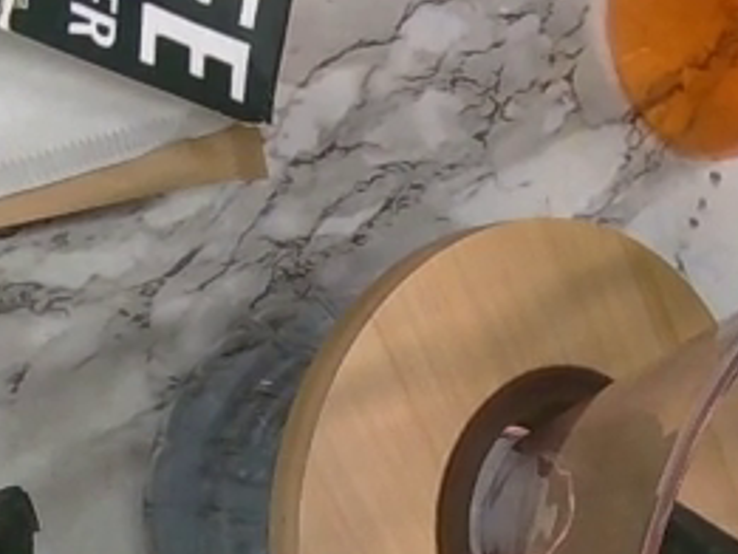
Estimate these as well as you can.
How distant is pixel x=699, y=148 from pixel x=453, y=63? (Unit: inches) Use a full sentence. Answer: The distance separating pixel x=453, y=63 and pixel x=699, y=148 is roughly 4.1 inches.
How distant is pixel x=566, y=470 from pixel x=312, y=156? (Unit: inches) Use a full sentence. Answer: The distance separating pixel x=312, y=156 and pixel x=566, y=470 is roughly 6.1 inches.
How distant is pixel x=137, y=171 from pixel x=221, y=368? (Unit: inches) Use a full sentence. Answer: The distance separating pixel x=221, y=368 and pixel x=137, y=171 is roughly 2.1 inches.
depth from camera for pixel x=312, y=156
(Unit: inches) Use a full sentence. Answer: Relative to the camera, pixel x=312, y=156 sits at a depth of 12.5 inches.
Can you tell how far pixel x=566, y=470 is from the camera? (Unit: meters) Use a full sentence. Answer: The camera is separated from pixel x=566, y=470 by 0.186 meters.
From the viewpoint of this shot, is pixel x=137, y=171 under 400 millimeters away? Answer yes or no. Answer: Yes.
